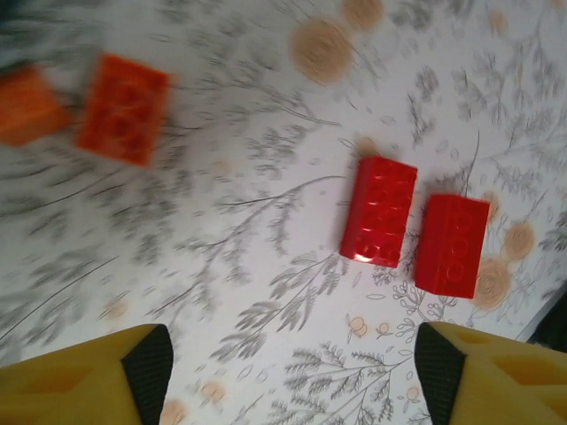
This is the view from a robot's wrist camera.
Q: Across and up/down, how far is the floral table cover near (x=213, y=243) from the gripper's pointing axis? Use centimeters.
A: It's 4.4 cm to the left and 3.1 cm down.
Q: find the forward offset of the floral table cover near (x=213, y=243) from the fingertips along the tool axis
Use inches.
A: I'd say 4.1 in.
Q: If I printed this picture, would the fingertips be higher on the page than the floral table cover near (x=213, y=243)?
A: No.
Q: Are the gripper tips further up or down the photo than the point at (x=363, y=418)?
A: In the photo, the gripper tips appear further up.
